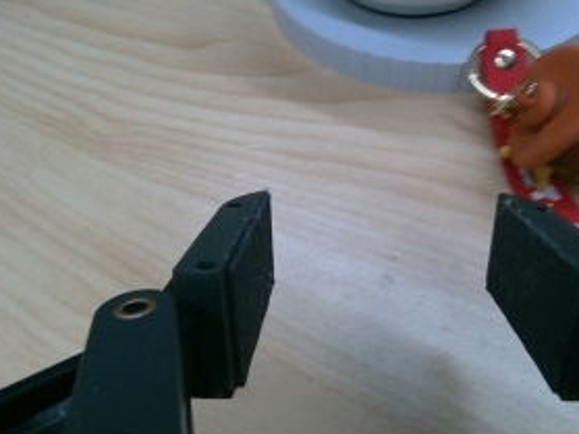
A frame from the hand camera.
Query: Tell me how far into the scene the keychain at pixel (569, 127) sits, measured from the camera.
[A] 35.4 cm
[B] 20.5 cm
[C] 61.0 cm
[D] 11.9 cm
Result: D
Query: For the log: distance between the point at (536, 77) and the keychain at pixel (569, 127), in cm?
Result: 2.5 cm
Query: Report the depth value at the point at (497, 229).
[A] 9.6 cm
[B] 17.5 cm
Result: A
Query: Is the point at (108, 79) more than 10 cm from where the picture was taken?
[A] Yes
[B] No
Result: A
